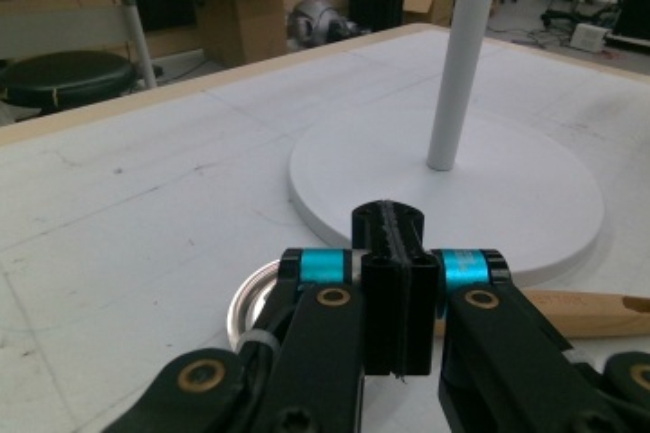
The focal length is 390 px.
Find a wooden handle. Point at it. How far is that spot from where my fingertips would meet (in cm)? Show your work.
Where the fingertips would meet: at (380, 242), depth ≈ 11.4 cm
Wooden handle: at (587, 314), depth ≈ 16.9 cm
Forward = object depth − fingertip depth = 16.9 − 11.4 = 5.5 cm
Right of the fingertips ≈ 9.5 cm
Down from the fingertips ≈ 3.5 cm
Distance = √(forward² + right² + down²) = √(5.5² + 9.5² + 3.5²) = 11.5 cm
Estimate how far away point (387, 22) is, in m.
2.349
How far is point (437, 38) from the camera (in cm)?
58.7
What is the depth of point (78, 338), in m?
0.169
